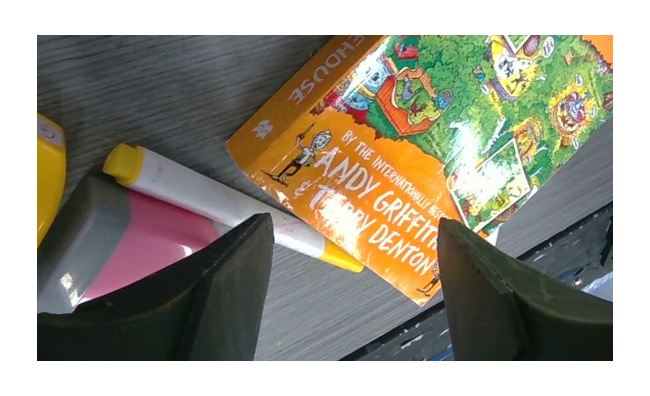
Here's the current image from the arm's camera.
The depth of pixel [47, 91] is 0.121 m.
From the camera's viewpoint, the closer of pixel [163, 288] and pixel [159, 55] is pixel [163, 288].
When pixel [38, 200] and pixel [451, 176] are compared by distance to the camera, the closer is pixel [38, 200].
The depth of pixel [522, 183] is 0.209 m.
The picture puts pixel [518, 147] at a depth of 0.194 m.
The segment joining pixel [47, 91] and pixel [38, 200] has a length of 0.029 m.
